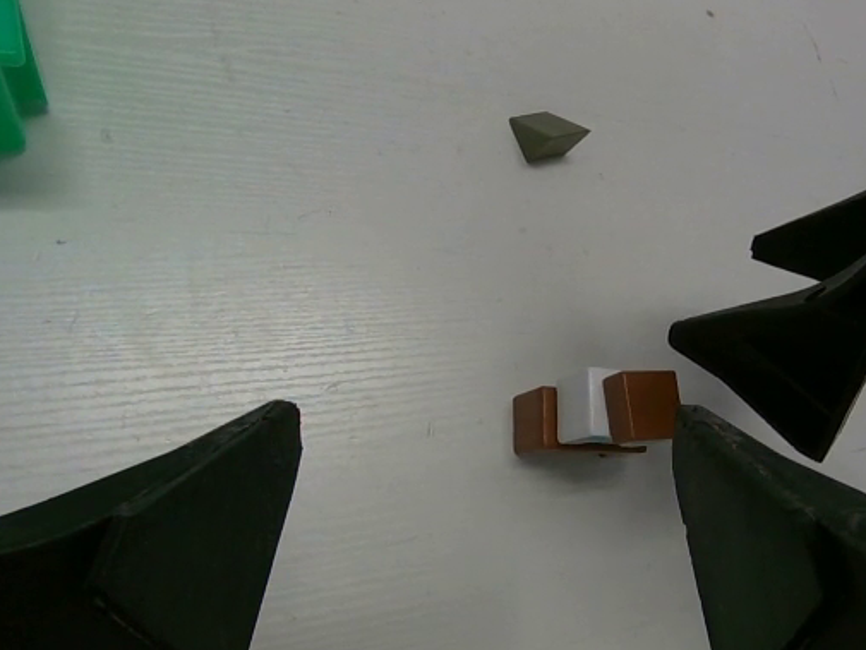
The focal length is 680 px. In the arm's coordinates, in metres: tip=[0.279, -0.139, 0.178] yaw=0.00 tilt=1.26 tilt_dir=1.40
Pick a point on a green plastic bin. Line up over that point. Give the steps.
Green plastic bin: pixel (7, 86)
Spot straight below the gripper: (319, 493)
Gap right in the picture ≈ -0.132 m
Gap up in the picture ≈ 0.128 m
Picture right, in the arm's axes = (cos(yaw), sin(yaw)) = (cos(0.00), sin(0.00)) = (1.000, 0.000)
Picture up, in the arm's axes = (-sin(yaw), cos(yaw)) = (0.000, 1.000)
Move = gap right · picture right + gap up · picture up = -0.132 · (1.000, 0.000) + 0.128 · (0.000, 1.000) = (-0.132, 0.128) m
New position = tip + move = (0.279, -0.139) + (-0.132, 0.128) = (0.147, -0.011) m
Length of the move = √((-0.132)² + 0.128²) = 0.184 m
Lined up to begin with (within 0.02 m)? 0.184 ≥ 0.02, so no
